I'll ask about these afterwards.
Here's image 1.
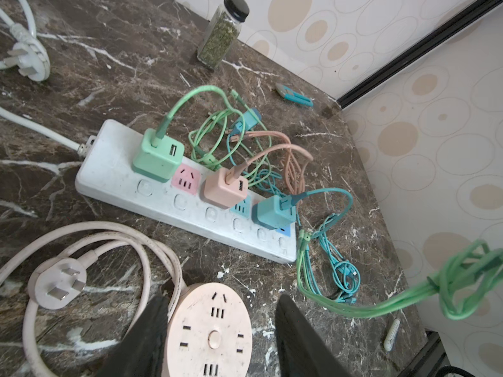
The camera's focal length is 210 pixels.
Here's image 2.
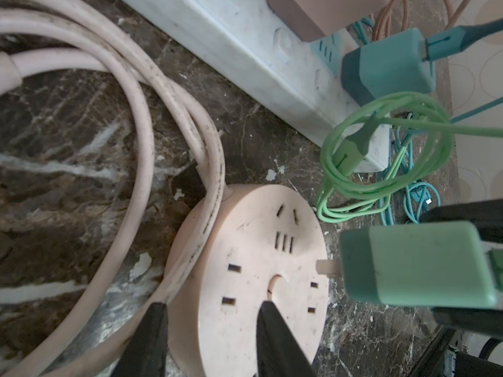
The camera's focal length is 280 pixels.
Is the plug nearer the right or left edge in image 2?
right

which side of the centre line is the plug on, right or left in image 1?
left

